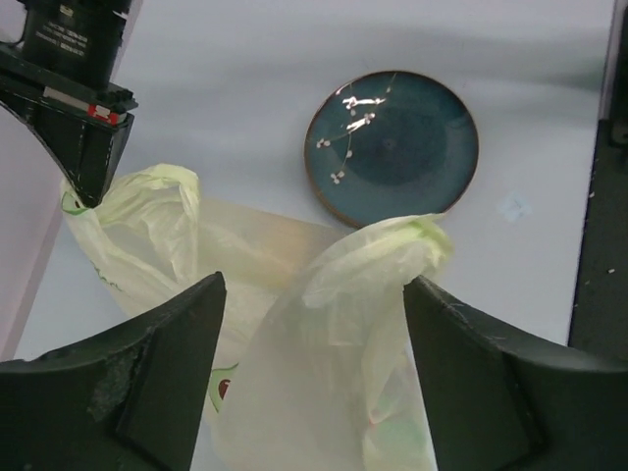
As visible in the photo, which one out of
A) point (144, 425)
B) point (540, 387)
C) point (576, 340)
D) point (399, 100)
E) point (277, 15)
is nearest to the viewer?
point (540, 387)

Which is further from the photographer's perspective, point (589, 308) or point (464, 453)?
point (589, 308)

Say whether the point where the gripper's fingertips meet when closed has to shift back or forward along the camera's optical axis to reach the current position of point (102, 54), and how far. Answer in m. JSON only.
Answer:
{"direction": "forward", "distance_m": 0.129}

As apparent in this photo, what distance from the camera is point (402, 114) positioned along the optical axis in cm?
51.0

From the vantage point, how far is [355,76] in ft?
1.778

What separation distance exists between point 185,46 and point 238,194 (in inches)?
10.54

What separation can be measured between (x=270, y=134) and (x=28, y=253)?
15.89 inches

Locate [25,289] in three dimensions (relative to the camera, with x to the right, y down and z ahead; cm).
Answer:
(-43.3, 9.0, 57.1)

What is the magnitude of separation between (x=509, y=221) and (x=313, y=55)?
1.159ft

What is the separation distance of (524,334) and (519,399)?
29mm

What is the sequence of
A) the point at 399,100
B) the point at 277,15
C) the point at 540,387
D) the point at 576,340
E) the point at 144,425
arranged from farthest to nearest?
1. the point at 277,15
2. the point at 399,100
3. the point at 576,340
4. the point at 144,425
5. the point at 540,387

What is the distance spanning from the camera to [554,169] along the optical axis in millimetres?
466

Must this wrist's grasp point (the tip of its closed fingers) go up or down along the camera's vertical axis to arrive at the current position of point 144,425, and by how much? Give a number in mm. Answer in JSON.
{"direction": "down", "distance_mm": 25}

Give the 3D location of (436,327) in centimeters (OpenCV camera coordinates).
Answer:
(3.6, 2.9, 11.4)

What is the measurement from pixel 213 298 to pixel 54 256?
0.563 meters

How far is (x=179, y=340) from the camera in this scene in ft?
0.336

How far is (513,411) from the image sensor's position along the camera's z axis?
69 millimetres

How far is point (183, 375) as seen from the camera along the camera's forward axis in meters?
0.105

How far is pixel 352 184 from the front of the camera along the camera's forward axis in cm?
49.8

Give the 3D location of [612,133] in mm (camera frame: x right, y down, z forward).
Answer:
(354, -113, 456)

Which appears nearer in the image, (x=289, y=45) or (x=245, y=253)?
(x=245, y=253)

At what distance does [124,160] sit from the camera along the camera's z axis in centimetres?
58.2

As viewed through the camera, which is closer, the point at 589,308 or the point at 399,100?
the point at 589,308

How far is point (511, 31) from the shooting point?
515mm

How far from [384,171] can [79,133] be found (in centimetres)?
33.7

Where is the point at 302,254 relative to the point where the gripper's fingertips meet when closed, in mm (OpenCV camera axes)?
(-15, 13, 347)

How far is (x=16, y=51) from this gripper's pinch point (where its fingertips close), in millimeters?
273
